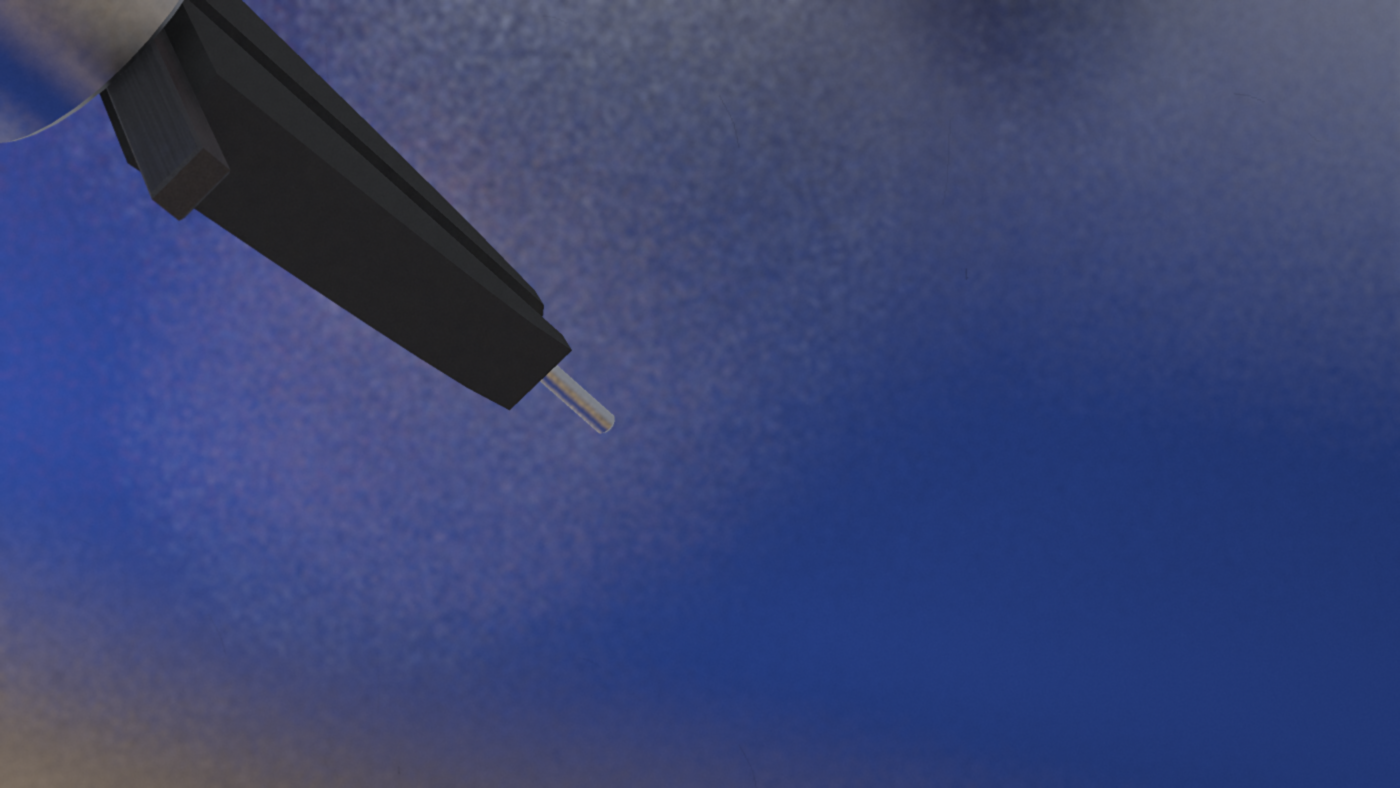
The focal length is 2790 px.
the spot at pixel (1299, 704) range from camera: 561 millimetres.
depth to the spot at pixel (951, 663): 600 millimetres.
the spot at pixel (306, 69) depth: 459 millimetres.
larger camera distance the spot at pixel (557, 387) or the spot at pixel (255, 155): The spot at pixel (557, 387).
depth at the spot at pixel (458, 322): 442 millimetres.
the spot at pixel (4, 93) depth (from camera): 394 millimetres.
